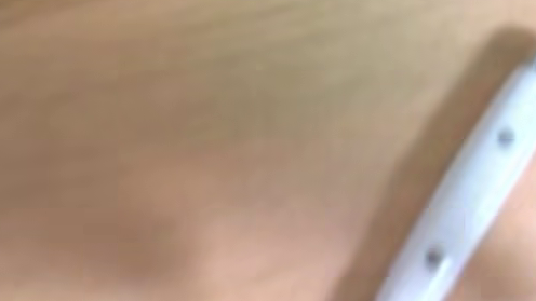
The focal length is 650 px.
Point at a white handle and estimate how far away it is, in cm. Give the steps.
Pixel: (479, 183)
Edge pixels: (450, 163), (506, 197)
Apparent span = sqrt((506 - 450)**2 + (197 - 163)**2) = 66 px
Actual span ~ 1.8 cm
Depth = focal length * actual span / apparent span = 650 * 1.8 / 66 = 17.7 cm
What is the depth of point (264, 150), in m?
0.196
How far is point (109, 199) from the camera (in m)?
0.195
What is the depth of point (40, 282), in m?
0.190
